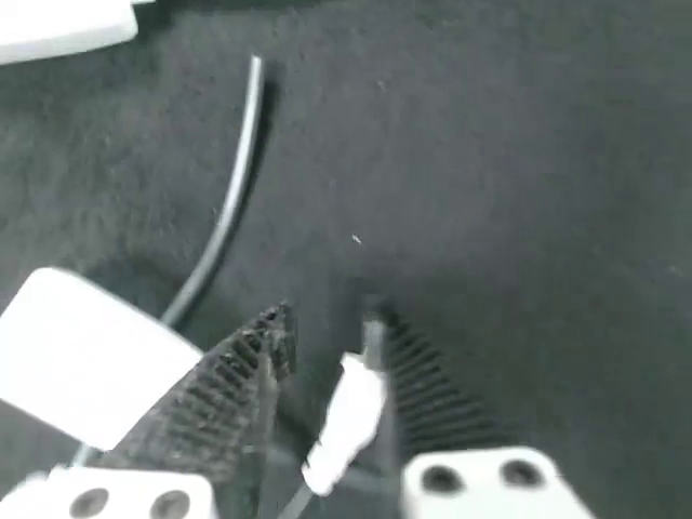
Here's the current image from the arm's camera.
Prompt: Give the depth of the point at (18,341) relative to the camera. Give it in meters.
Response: 0.121 meters

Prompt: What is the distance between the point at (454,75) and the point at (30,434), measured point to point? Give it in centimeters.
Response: 17.0 centimeters

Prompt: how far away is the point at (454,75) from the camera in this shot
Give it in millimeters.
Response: 157 millimeters

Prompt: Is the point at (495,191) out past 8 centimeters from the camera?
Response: yes

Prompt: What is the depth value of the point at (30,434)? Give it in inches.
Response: 5.8 inches

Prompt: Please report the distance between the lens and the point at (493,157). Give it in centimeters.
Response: 16.0 centimeters

